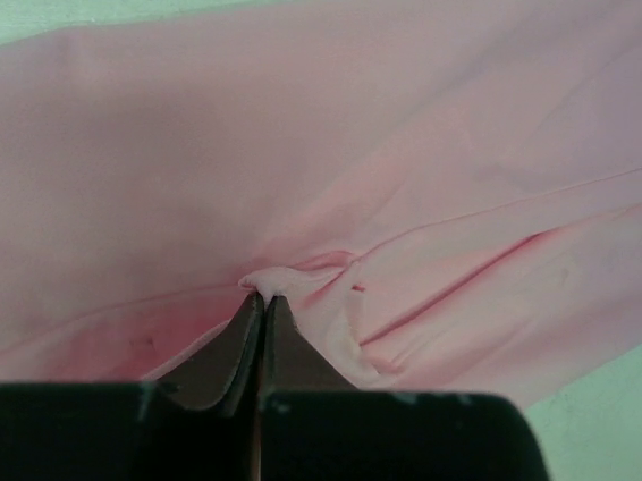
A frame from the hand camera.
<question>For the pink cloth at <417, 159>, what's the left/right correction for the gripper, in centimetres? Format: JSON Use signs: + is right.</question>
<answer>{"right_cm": 6.4}</answer>
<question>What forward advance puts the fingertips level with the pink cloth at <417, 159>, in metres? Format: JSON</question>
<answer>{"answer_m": 0.082}</answer>
